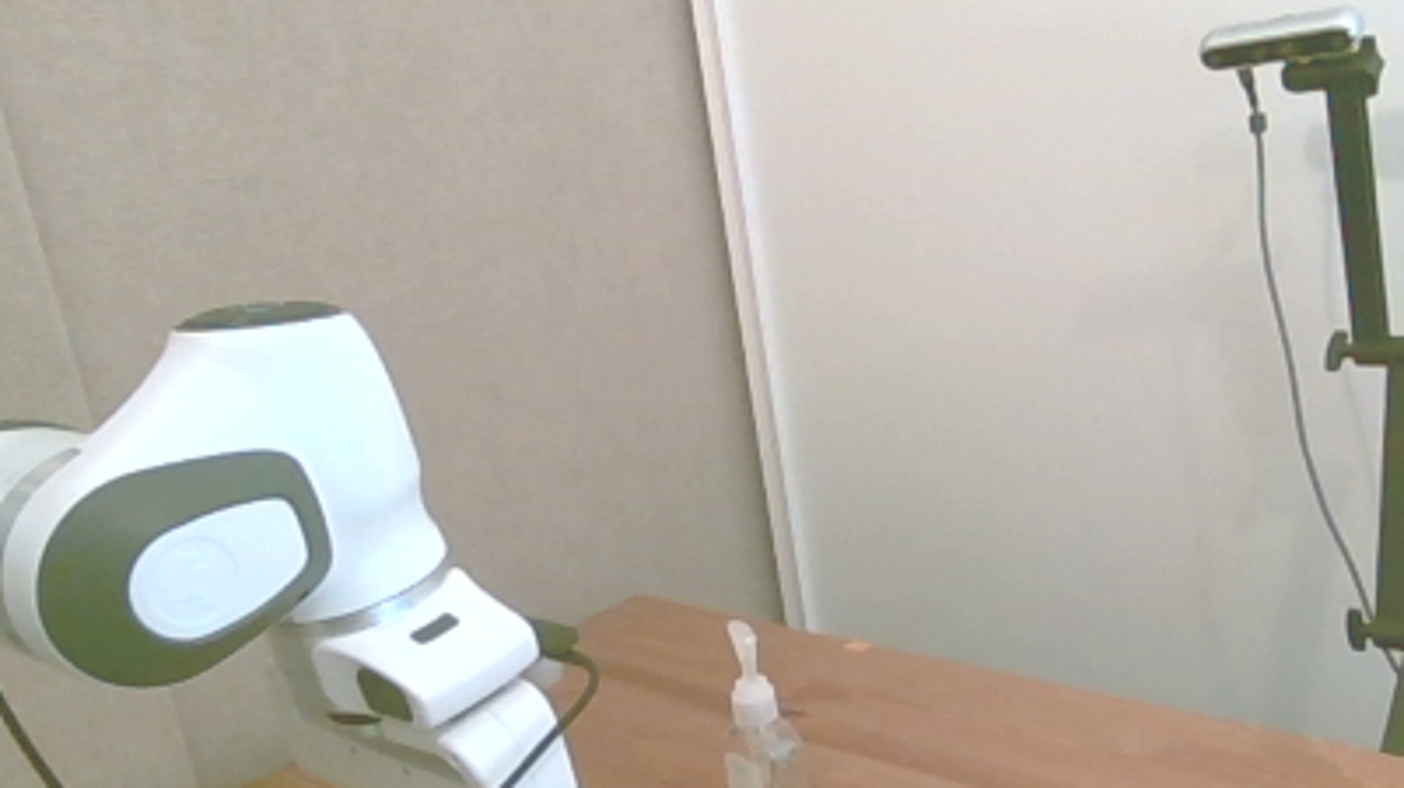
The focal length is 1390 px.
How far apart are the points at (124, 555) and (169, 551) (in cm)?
1.5
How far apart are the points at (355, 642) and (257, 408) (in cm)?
11.2
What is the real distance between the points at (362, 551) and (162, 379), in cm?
10.7
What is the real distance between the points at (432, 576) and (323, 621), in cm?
5.0
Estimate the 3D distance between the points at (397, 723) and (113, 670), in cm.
12.4
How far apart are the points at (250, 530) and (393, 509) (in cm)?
7.6
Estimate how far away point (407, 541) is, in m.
0.619
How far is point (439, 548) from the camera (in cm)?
63.8
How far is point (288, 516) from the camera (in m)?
0.557
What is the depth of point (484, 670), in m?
0.599
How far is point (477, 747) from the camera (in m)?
0.592
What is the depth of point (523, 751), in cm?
60.6
